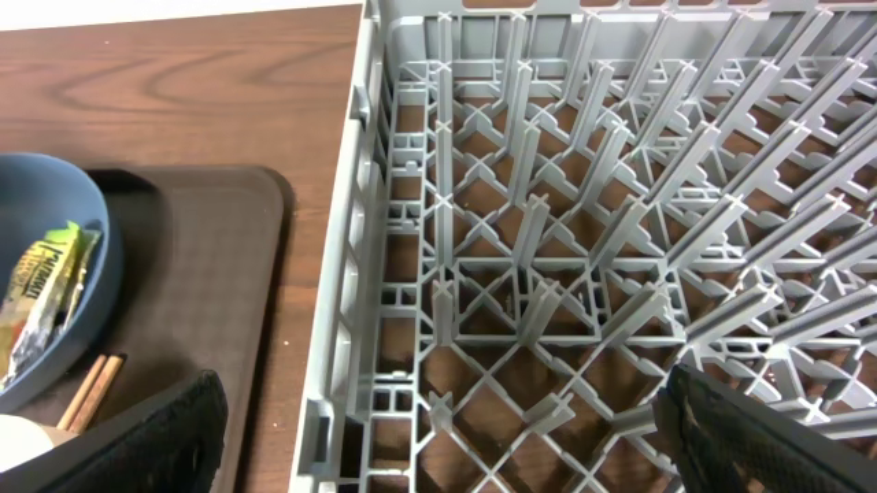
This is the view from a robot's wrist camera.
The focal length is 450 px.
<question>If the tray located at 199,217 were pushed to the left in the image, would it end up nearer the photo's centre?</question>
<answer>no</answer>
<question>Would the centre of the photo get closer to the small light-blue bowl located at 50,193 if the small light-blue bowl located at 50,193 were nudged slightly leftward?</question>
<answer>no</answer>
